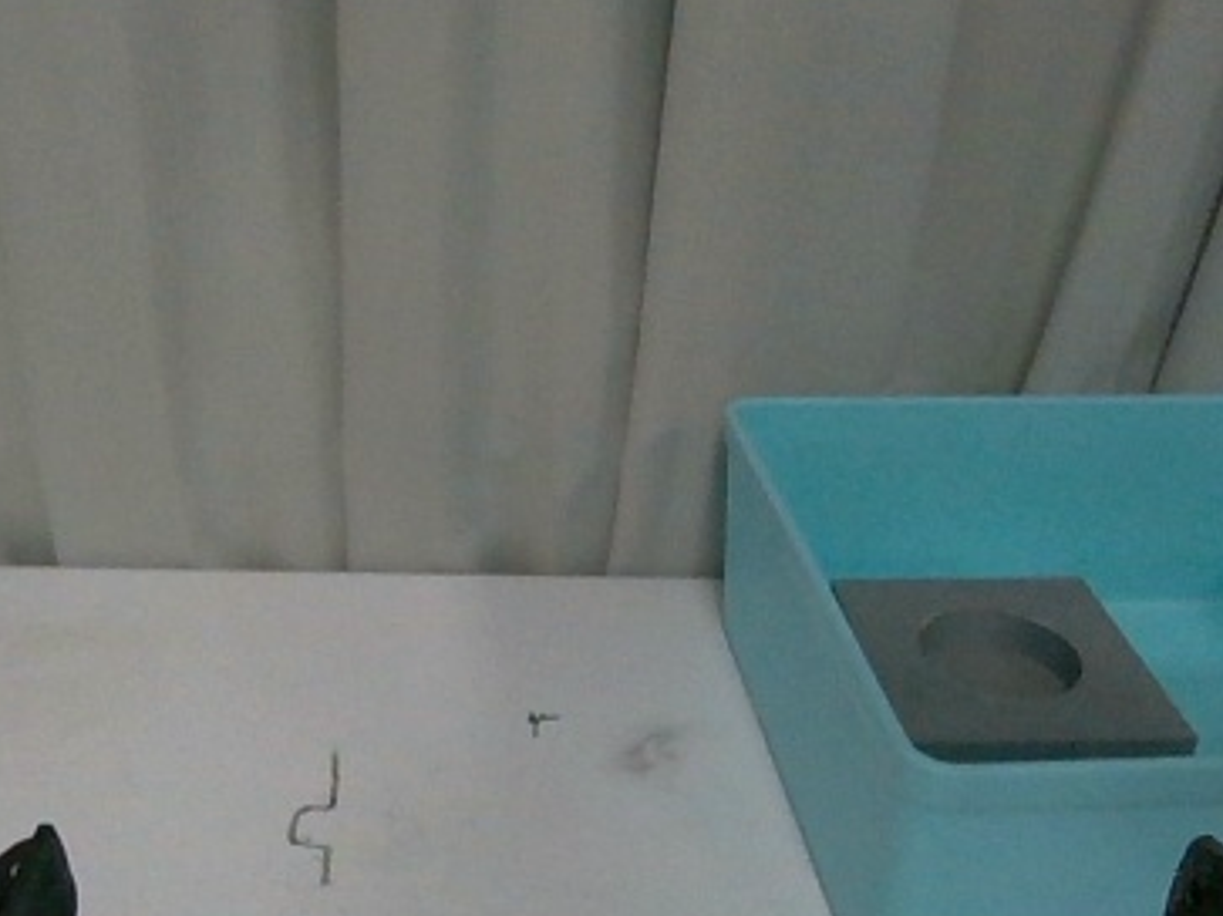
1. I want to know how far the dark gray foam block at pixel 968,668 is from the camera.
Looks like 439 mm.
